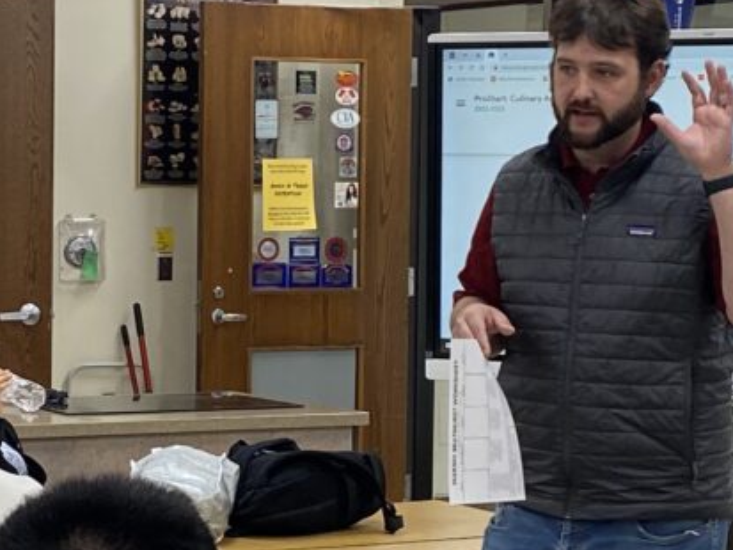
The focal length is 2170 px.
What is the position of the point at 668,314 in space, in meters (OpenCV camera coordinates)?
(0.48, 0.06, 3.49)

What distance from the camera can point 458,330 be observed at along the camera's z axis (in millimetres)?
3612

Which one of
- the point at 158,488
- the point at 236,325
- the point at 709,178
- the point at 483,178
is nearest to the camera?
the point at 158,488

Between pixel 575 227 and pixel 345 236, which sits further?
pixel 345 236

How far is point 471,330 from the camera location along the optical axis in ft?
11.8

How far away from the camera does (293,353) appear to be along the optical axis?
348 inches

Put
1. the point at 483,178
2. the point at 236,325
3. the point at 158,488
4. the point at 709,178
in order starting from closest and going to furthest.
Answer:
the point at 158,488
the point at 709,178
the point at 483,178
the point at 236,325

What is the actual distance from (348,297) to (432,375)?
2.72 meters

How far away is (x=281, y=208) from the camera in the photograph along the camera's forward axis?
876cm

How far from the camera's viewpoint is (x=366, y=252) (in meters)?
8.93

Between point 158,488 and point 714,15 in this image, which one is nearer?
point 158,488

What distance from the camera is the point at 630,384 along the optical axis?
11.5ft

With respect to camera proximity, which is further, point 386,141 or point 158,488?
point 386,141

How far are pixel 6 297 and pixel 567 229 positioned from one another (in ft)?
16.5

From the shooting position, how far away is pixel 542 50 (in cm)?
687

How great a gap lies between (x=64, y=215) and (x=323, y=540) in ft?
13.8

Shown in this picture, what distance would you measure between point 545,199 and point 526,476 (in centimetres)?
46

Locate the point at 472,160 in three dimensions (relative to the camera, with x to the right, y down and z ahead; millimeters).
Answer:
(340, -366, 7007)

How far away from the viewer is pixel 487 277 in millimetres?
3699

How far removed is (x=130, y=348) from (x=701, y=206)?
5.79 meters

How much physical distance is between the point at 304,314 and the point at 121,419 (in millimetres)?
2723

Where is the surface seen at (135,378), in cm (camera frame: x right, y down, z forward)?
(-97, 44, 906)

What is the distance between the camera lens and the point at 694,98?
11.1 ft
